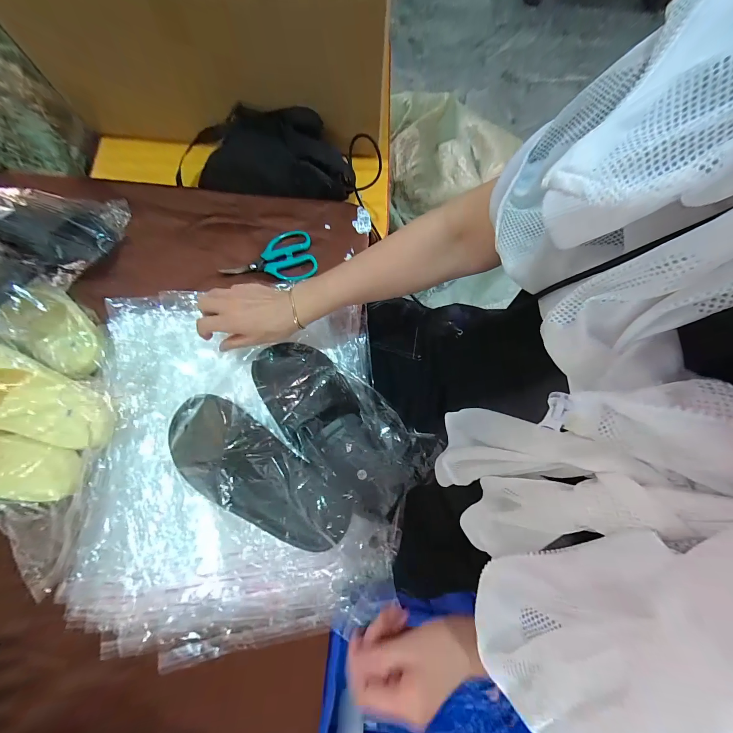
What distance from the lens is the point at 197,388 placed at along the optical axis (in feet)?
1.456

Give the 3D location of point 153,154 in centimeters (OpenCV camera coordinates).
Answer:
(-42.3, -42.2, 61.3)

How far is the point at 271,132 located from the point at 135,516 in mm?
615

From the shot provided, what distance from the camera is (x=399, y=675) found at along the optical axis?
265 mm

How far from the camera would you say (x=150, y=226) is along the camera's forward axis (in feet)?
1.726

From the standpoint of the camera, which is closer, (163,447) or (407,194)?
(163,447)

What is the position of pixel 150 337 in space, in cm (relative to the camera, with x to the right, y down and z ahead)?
(-30.7, -4.1, 44.0)

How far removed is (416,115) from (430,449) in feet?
3.573

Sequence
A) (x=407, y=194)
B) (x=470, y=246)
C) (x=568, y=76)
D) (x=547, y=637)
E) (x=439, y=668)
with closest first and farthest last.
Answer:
(x=547, y=637)
(x=439, y=668)
(x=470, y=246)
(x=407, y=194)
(x=568, y=76)

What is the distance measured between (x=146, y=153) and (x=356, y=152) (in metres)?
0.414

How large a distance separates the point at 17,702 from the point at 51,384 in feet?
1.321

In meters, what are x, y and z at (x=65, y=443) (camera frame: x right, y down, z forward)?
(-0.406, 0.103, 0.417)

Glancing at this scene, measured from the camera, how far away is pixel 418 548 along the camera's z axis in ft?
1.470

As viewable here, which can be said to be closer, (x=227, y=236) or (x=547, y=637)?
(x=547, y=637)

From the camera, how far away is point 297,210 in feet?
1.718

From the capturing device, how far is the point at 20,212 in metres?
0.440

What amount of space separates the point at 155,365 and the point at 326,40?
541 mm

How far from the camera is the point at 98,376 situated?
454mm

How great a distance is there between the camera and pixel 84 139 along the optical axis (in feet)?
2.203

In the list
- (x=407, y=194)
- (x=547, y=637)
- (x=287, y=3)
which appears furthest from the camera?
(x=407, y=194)

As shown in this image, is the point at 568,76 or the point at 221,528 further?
the point at 568,76

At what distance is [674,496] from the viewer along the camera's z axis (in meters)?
0.127

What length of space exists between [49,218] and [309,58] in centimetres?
47.6
